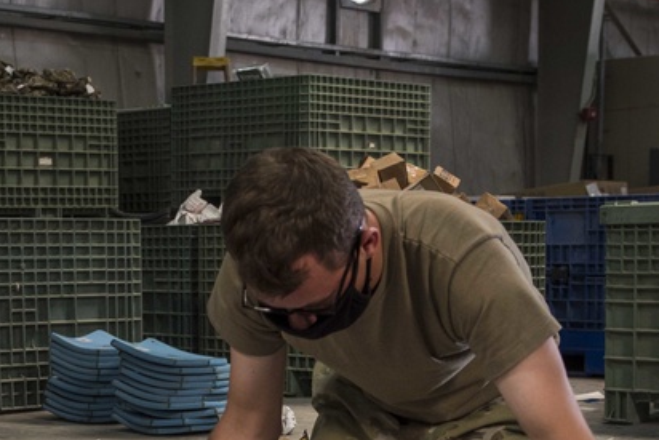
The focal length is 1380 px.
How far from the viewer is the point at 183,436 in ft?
22.9

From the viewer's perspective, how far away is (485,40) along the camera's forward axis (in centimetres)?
2048

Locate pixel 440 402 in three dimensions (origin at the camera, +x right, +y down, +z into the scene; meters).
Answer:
(0.25, 0.41, 3.11)

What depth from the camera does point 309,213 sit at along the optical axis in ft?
8.00

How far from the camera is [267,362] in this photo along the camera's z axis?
2954mm

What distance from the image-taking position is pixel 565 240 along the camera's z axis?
1093 centimetres

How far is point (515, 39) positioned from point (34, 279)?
14027mm

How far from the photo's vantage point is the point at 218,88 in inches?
393

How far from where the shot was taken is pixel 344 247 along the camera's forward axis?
2.51 m

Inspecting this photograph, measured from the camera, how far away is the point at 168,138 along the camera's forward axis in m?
10.7

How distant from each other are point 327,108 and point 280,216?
723 cm

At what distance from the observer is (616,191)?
13.2 metres

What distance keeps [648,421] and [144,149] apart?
478cm

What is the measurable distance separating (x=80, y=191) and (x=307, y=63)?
8.63 metres

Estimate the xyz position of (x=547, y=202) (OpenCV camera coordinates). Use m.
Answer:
(1.68, -0.13, 11.05)

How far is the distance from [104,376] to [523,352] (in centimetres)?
508

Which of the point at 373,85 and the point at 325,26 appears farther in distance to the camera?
the point at 325,26

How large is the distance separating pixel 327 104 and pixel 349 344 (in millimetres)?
6736

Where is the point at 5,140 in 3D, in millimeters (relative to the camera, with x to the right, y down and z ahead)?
(-2131, -536, 8966)
